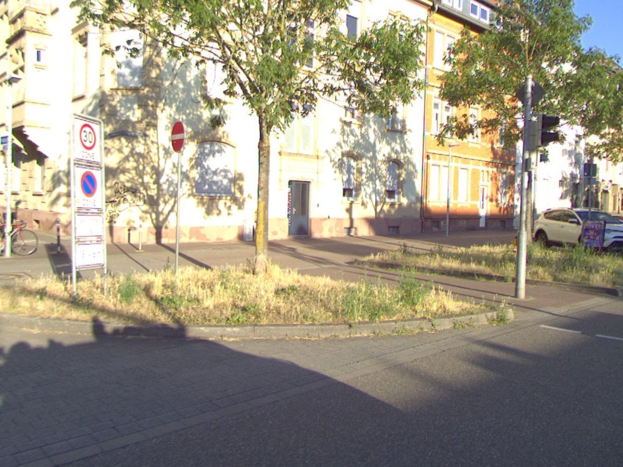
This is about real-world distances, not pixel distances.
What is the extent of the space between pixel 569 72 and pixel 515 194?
20.4 meters

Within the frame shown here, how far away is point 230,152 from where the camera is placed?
2025 cm

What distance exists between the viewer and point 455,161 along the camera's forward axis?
3088 centimetres

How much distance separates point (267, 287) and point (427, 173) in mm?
22250

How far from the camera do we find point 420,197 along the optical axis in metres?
28.9

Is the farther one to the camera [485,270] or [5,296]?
[485,270]

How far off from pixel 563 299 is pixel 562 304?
403mm

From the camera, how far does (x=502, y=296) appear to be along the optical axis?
953 centimetres

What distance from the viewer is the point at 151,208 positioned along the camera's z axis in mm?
17839

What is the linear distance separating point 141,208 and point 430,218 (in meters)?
16.9

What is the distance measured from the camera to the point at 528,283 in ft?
37.3

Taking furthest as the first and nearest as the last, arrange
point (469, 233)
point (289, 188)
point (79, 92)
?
point (469, 233)
point (289, 188)
point (79, 92)

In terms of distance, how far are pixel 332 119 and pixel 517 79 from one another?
29.9 ft

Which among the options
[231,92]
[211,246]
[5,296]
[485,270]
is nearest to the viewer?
[5,296]

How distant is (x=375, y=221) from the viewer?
26.2 metres

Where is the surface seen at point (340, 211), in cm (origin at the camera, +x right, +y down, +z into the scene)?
(131, -100, 2455)

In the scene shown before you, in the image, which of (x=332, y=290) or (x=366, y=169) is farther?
(x=366, y=169)

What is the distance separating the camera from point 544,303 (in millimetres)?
8922

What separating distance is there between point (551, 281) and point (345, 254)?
6752mm

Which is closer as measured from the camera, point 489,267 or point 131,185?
point 489,267

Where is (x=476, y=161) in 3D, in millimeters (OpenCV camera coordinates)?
(9845, -4167, 32724)

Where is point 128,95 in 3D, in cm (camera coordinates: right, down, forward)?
(-622, -450, 1753)

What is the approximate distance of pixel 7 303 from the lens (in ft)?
23.2
